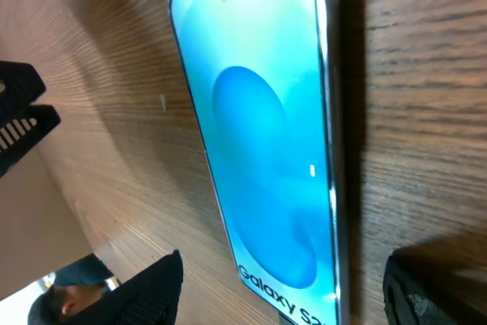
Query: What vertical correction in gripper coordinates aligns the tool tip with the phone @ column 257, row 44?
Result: 6.7 centimeters up
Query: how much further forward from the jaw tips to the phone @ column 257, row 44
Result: 1.5 centimeters
